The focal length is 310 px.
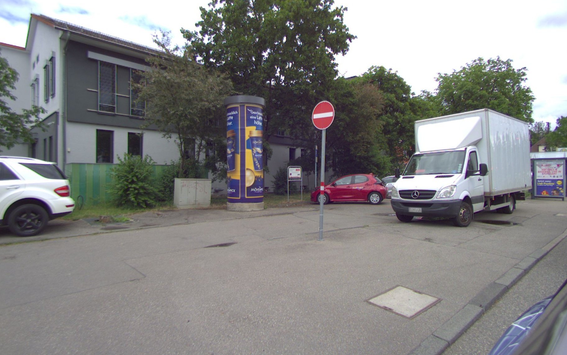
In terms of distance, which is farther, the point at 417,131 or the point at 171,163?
the point at 171,163

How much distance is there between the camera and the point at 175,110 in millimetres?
11149

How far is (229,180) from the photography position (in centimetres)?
1163

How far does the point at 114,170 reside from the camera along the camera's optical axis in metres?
11.5

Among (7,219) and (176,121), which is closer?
(7,219)

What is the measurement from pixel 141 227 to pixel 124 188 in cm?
377

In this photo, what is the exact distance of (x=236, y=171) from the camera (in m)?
11.4

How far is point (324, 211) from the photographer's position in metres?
11.6

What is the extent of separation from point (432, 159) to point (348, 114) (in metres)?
8.44

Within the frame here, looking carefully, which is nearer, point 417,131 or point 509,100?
point 417,131

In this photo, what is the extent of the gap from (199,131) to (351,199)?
786cm

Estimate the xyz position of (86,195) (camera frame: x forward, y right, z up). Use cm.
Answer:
(1209, -786, -71)

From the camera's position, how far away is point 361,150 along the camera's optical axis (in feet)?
62.8

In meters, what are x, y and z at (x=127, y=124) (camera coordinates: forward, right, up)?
(15.78, -8.15, 2.65)

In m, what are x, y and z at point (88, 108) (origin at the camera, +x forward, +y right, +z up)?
(14.44, -9.33, 3.17)

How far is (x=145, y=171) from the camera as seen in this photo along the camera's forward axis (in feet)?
38.2

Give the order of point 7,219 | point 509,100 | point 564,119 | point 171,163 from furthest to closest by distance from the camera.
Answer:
point 564,119 > point 509,100 > point 171,163 > point 7,219

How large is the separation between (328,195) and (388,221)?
609 cm

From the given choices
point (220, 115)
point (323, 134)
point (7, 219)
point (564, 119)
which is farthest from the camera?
point (564, 119)

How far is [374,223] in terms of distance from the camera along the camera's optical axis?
354 inches

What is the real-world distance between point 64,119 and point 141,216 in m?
7.62

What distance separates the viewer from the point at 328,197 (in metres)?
15.7

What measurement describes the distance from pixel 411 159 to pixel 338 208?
3874 millimetres
